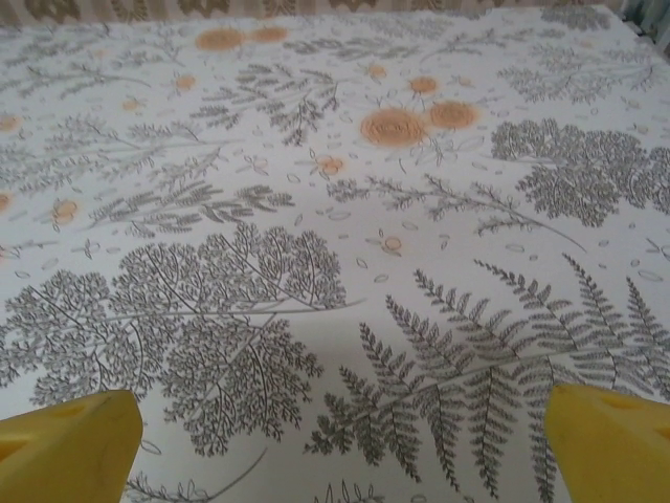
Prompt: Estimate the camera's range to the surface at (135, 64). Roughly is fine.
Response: 31 cm.

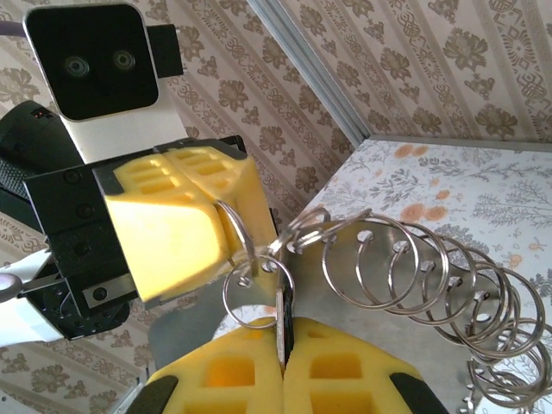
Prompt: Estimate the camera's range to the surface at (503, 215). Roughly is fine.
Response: 45 cm.

